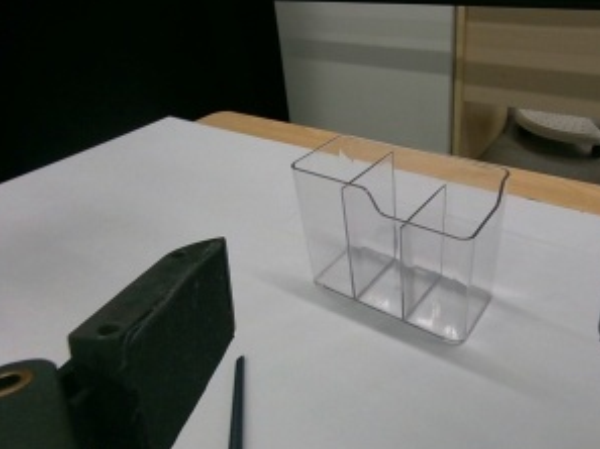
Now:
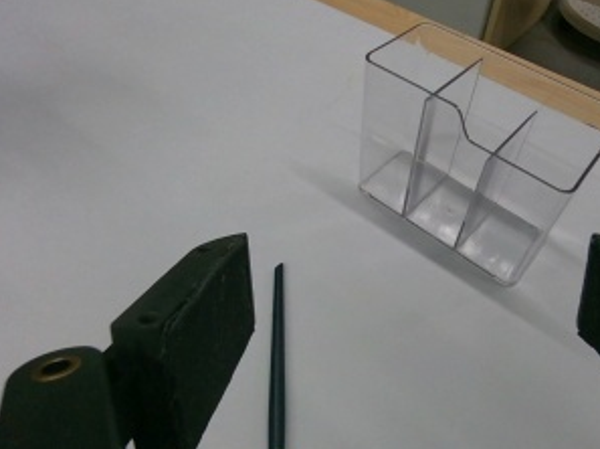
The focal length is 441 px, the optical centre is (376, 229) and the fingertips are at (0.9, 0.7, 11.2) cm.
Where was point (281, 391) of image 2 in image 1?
out of view
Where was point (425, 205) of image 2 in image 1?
[375, 287]
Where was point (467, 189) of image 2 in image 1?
[396, 259]
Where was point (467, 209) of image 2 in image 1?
[400, 279]
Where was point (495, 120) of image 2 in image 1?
[413, 201]
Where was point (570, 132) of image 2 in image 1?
[475, 198]
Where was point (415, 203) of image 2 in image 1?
[364, 285]
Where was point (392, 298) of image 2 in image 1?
[348, 372]
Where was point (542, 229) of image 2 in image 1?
[466, 284]
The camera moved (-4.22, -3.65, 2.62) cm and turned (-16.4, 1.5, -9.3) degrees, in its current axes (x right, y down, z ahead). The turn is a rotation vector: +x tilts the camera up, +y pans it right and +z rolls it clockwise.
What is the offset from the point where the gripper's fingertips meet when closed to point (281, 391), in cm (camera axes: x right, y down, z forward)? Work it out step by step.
Match in image 1: out of view, so can't triangulate
Depth by eye ≈ 21.8 cm
Right of the camera = (x − centre x) × depth / focal length = (281 − 376) × 21.8 / 441 = -4.7 cm
Down from the camera = (y − centre y) × depth / focal length = (391 − 229) × 21.8 / 441 = 8.0 cm
Offset = (right, down, depth) − fingertips = (-4.7, 8.0, 21.8) − (0.9, 0.7, 11.2) = (-5.6, 7.3, 10.6) cm
If I closed now, would that point be between the fingertips? no
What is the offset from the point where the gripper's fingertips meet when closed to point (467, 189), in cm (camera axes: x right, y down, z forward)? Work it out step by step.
Match in image 1: (396, 259)
Lens distortion: small
With the camera's turn undone = (396, 259) rotated by (16.4, -1.5, 9.3) degrees = (390, 134)
Parallax in x = 390 − 467 = -77 px
Pixels from centre = 390 − 376 = 14 px
Depth = (focal length × move right − pixels from centre × move ahead) / parallax = (441 × (-4.22) − 14 × 2.62) / (-77) = (-1861.02 − 36.68) / (-77) = -1897.7 / (-77) = 24.6 cm
Right of the camera = (x − centre x) × depth / focal length = (467 − 376) × 24.6 / 441 = 5.1 cm
Down from the camera = (y − centre y) × depth / focal length = (189 − 229) × 24.6 / 441 = -2.2 cm
Offset = (right, down, depth) − fingertips = (5.1, -2.2, 24.6) − (0.9, 0.7, 11.2) = (4.2, -2.9, 13.4) cm
If I closed now, would that point be between the fingertips? no
